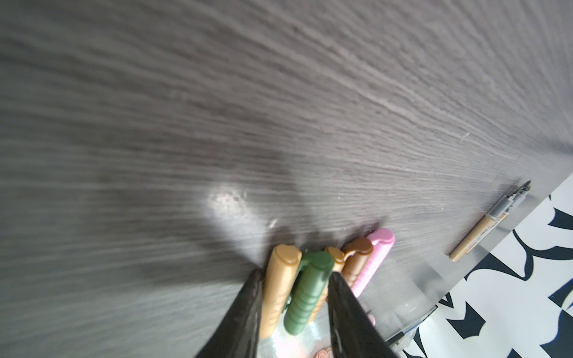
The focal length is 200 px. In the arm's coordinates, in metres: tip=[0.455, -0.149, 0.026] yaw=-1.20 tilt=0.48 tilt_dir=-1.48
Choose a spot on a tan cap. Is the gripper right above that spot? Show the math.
Tan cap: at (280, 285)
Going straight down, the gripper lands at: (292, 286)
Offset right in the image ≈ -0.005 m
Offset up in the image ≈ 0.004 m
Image right, in the arm's axes = (cos(yaw), sin(yaw)) = (cos(-1.20), sin(-1.20)) = (0.362, -0.932)
Image up, in the arm's axes = (-sin(yaw), cos(yaw)) = (0.932, 0.362)
Move = offset right × image right + offset up × image up = -0.005 × (0.362, -0.932) + 0.004 × (0.932, 0.362) = (0.002, 0.006) m
New position = tip + move = (0.455, -0.149) + (0.002, 0.006) = (0.457, -0.143) m
Length of the move = √(0.002² + 0.006²) = 0.006 m
Lined up (within 0.02 m)? 0.006 < 0.02, so yes
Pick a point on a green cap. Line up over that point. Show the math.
Green cap: at (309, 291)
Going straight down, the gripper lands at: (292, 286)
Offset right in the image ≈ 0.009 m
Offset up in the image ≈ -0.009 m
Image right, in the arm's axes = (cos(yaw), sin(yaw)) = (cos(-1.20), sin(-1.20)) = (0.362, -0.932)
Image up, in the arm's axes = (-sin(yaw), cos(yaw)) = (0.932, 0.362)
Move = offset right × image right + offset up × image up = 0.009 × (0.362, -0.932) + (-0.009) × (0.932, 0.362) = (-0.005, -0.012) m
New position = tip + move = (0.455, -0.149) + (-0.005, -0.012) = (0.450, -0.161) m
Length of the move = √((-0.005)² + (-0.012)²) = 0.013 m
Lined up already (within 0.02 m)? 0.013 < 0.02, so yes
